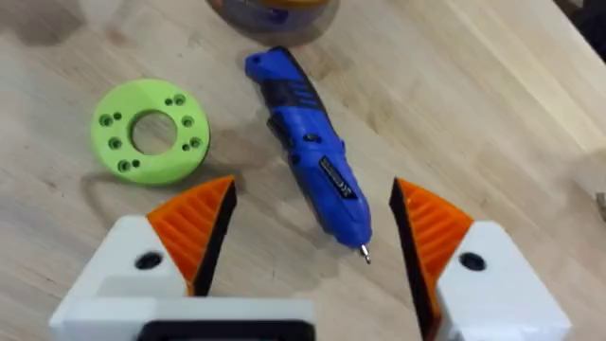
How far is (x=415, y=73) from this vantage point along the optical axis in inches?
15.60

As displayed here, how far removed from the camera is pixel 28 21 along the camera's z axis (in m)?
0.27

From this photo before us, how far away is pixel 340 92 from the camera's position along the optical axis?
364 millimetres

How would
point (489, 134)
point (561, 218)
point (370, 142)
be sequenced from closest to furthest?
1. point (370, 142)
2. point (489, 134)
3. point (561, 218)

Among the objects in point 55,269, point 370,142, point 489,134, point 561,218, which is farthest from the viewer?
point 561,218

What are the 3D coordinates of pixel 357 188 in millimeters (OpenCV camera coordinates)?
(47, 22, 321)

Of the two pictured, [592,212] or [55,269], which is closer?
[55,269]

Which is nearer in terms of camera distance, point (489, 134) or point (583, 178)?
point (489, 134)

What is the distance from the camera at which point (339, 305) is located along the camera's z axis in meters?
0.37

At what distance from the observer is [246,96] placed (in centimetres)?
33.0

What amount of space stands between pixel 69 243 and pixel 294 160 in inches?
7.80

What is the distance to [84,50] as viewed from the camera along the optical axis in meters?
0.28

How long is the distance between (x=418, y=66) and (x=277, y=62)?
0.18 metres

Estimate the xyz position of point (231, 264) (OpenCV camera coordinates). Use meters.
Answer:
(-0.071, 0.094, 0.326)

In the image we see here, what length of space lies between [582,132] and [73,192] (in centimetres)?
62.8

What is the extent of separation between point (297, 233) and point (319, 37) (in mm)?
202

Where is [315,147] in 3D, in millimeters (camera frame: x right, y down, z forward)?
(8, -16, 311)

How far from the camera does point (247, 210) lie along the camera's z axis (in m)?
0.33

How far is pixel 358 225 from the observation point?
32.1 centimetres

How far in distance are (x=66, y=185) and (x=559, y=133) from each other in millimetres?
583

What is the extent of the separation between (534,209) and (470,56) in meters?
0.22

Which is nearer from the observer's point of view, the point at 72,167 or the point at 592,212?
the point at 72,167

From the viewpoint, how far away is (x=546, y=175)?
1.546 ft
